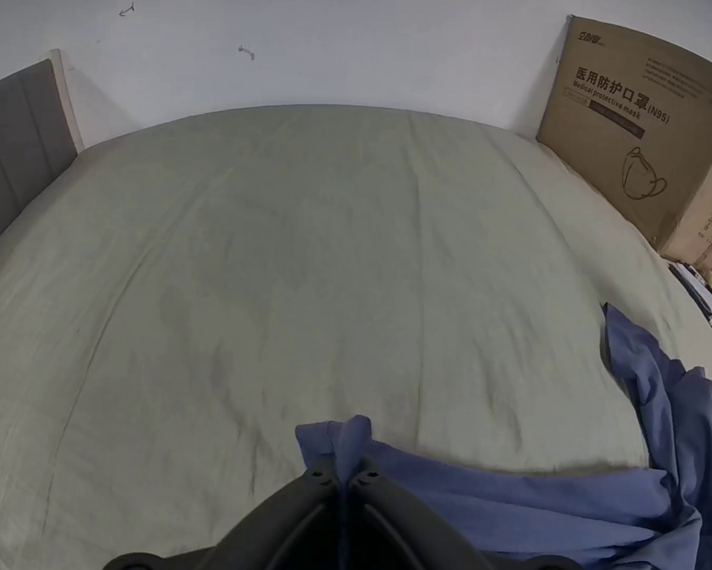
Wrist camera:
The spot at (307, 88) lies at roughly 72 centimeters from the camera.
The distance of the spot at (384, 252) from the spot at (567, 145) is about 86 centimeters.
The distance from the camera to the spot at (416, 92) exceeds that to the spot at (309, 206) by 42 centimeters.
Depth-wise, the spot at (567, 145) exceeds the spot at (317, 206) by 38 centimeters.
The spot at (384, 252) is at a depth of 29 centimeters.
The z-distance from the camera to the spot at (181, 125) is 63 centimeters.
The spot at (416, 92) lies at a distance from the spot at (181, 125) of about 64 centimeters.
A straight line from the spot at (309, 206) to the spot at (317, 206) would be 1 centimeter long.
